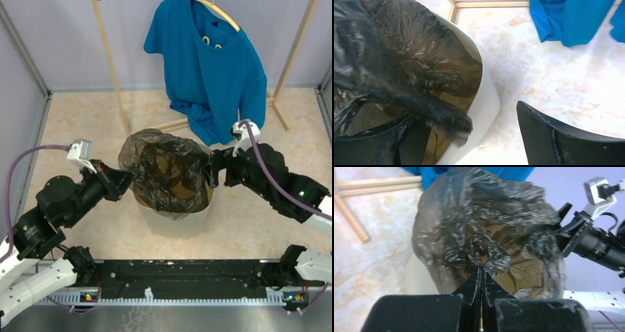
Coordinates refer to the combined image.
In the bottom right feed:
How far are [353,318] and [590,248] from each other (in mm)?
485

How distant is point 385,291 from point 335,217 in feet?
0.679

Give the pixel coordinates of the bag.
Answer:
(485, 259)

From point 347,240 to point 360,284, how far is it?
10.9cm

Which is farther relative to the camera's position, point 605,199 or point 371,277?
point 371,277

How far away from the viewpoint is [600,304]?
45.6 cm

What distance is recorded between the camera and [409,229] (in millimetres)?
441

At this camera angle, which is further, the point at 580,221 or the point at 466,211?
the point at 580,221

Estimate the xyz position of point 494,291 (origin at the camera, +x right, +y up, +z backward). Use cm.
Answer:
(0.7, -2.4, -8.3)

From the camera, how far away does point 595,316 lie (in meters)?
0.720

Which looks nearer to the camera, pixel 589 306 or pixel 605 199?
pixel 605 199

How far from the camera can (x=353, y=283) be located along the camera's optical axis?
0.316m

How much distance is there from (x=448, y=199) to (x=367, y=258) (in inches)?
12.10

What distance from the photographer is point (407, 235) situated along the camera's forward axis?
16.98 inches

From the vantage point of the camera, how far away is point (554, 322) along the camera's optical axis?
0.097ft

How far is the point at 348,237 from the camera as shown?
343 mm

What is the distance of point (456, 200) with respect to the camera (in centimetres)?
16.8

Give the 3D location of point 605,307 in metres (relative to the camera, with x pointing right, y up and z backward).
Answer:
(0.381, -0.178, -0.452)
